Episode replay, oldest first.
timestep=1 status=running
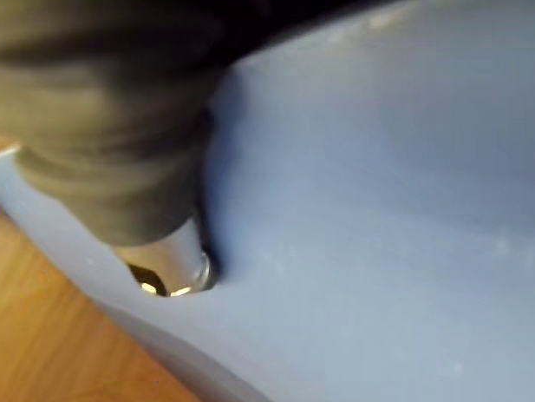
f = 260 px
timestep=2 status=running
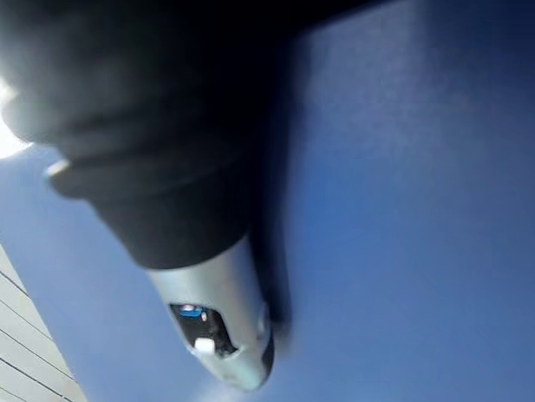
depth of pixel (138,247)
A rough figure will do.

about 6 cm

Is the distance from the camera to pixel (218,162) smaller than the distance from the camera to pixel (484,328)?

yes

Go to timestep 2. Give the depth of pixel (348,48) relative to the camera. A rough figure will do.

about 7 cm

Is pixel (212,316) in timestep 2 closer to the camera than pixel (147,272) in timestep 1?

yes

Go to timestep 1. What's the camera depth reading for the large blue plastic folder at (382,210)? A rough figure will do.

about 6 cm

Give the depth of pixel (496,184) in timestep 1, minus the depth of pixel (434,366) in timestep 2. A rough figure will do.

-5 cm

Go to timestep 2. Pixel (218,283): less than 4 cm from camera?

no

